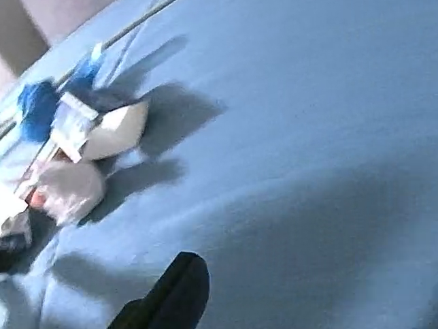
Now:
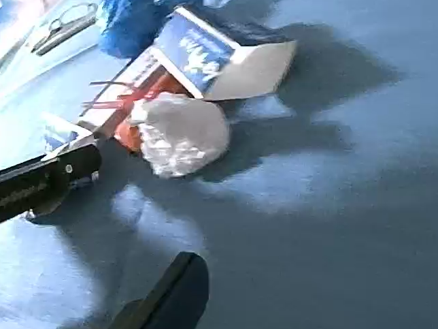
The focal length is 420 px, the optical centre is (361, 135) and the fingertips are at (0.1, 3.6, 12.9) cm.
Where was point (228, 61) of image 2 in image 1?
[93, 128]
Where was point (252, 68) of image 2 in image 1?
[114, 129]
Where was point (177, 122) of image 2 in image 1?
[64, 181]
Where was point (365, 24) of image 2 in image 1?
[208, 73]
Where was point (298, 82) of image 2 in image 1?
[154, 133]
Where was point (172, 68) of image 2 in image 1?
[61, 142]
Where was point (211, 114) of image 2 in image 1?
[85, 171]
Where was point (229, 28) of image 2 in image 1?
[95, 101]
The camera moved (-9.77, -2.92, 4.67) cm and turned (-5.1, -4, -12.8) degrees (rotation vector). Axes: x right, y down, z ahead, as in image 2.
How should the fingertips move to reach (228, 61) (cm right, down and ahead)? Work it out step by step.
In image 1: (93, 128)
Lens distortion: too large to triangulate
Estimated depth ≈ 23.3 cm
Right of the camera ≈ -7.7 cm
Down from the camera ≈ -4.3 cm
Offset = (right, down, depth) − fingertips = (-7.7, -4.3, 23.3) − (0.1, 3.6, 12.9) = (-7.8, -7.9, 10.4) cm
Would the fingertips close on that exact spot? no
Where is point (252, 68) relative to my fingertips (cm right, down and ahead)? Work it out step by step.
In image 1: (114, 129)
Lens distortion: too large to triangulate
Estimated depth ≈ 24.9 cm
Right of the camera ≈ -6.7 cm
Down from the camera ≈ -4.1 cm
Offset = (right, down, depth) − fingertips = (-6.7, -4.1, 24.9) − (0.1, 3.6, 12.9) = (-6.8, -7.7, 12.0) cm
Would the fingertips close on that exact spot? no
